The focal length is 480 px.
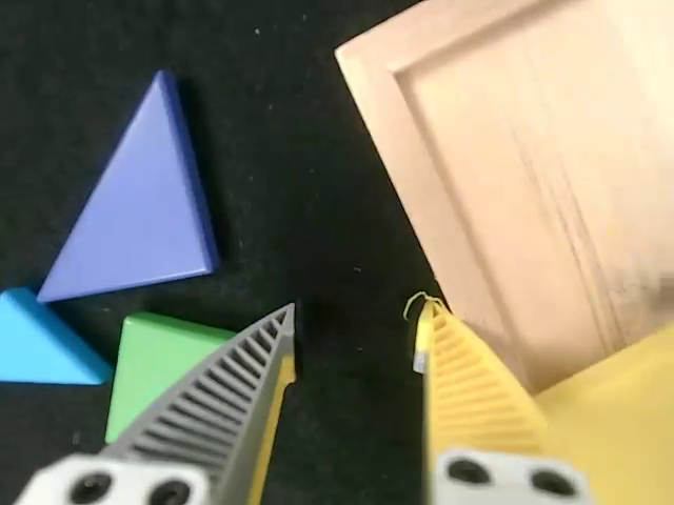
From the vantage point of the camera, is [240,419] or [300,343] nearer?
[240,419]

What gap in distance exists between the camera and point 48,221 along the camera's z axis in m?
0.121

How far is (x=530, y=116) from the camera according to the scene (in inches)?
4.18

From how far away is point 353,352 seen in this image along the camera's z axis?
0.397ft

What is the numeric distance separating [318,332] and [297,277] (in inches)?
0.60

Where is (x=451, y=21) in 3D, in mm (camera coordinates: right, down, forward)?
(26, -48, 102)

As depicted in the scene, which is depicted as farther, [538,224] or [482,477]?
[538,224]

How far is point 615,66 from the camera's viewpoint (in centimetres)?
10.2

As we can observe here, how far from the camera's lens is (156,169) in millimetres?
108

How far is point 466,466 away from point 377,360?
0.156 ft

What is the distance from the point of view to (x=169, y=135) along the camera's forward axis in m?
0.107

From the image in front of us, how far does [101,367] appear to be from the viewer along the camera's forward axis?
127 millimetres

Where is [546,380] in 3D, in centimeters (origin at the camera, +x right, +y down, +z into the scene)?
(5.3, 3.2, 11.7)

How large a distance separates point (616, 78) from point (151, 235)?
4.27 inches

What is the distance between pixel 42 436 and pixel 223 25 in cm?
11.9

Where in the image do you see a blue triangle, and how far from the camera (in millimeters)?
[138, 201], 110 millimeters

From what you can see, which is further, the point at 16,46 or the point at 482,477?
the point at 16,46

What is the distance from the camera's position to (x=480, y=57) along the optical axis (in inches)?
4.11
